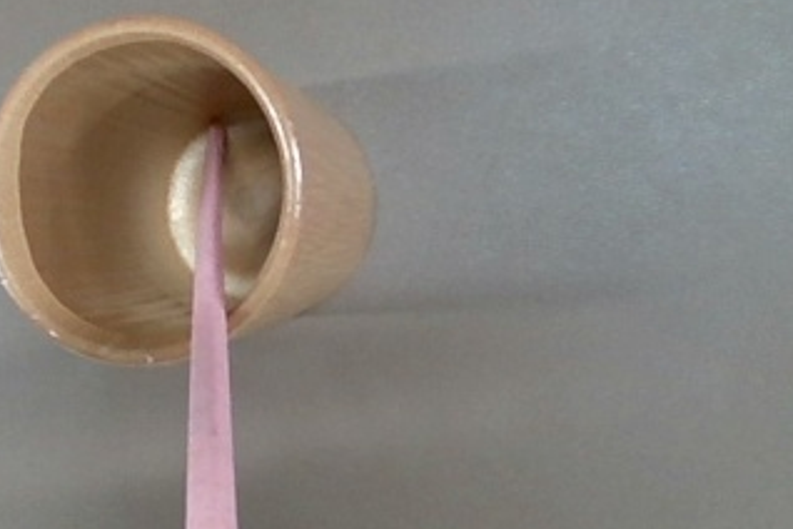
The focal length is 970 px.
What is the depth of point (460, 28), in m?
0.336
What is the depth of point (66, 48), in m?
0.237
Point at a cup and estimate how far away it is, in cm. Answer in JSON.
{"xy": [100, 126], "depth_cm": 29.0}
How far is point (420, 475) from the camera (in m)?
0.344
